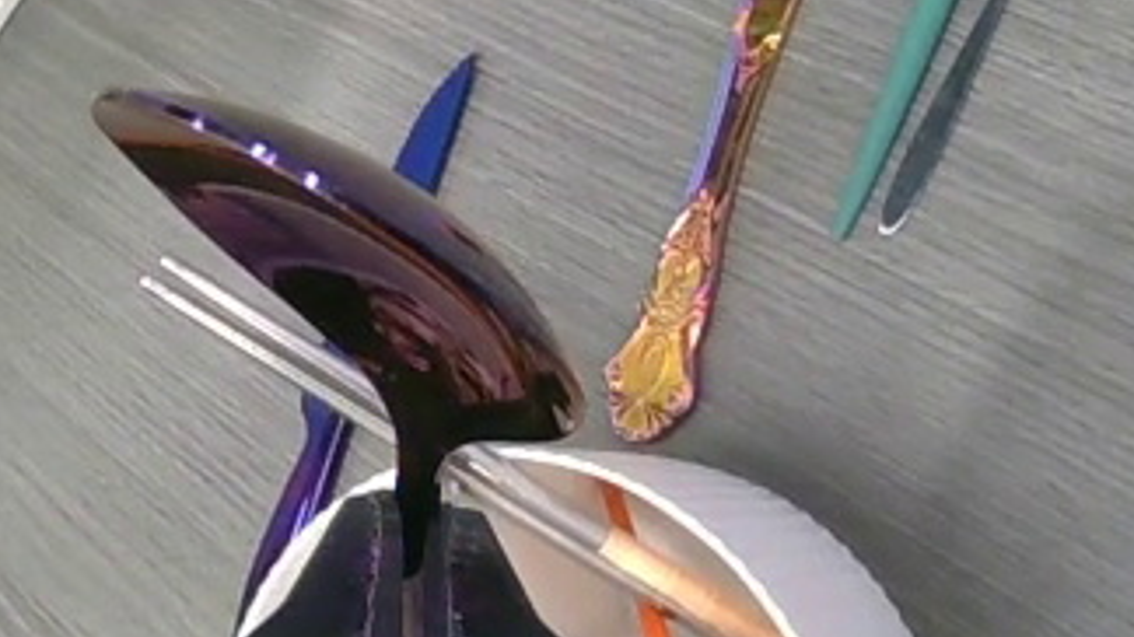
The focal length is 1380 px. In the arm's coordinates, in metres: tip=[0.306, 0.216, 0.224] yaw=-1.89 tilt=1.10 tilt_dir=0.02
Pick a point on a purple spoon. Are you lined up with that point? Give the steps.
Purple spoon: pixel (337, 264)
Where the gripper would land, going straight down: (916, 542)
Gap right in the picture ≈ 0.012 m, after correcting for the viewing angle (in raw pixels, the point is left of the landing spot)
Gap up in the picture ≈ 0.023 m
Picture right, in the arm's axes = (cos(yaw), sin(yaw)) = (cos(-1.89), sin(-1.89)) = (-0.314, -0.949)
Picture up, in the arm's axes = (-sin(yaw), cos(yaw)) = (0.949, -0.314)
Move = gap right * picture right + gap up * picture up = 0.012 * (-0.314, -0.949) + 0.023 * (0.949, -0.314) = (0.018, -0.019) m
Goal = tip + move = (0.306, 0.216) + (0.018, -0.019) = (0.324, 0.197) m
Distance to move = sqrt(0.018^2 + (-0.019)^2) = 0.026 m
Lined up (within 0.02 m)? 0.026 >= 0.02, so no
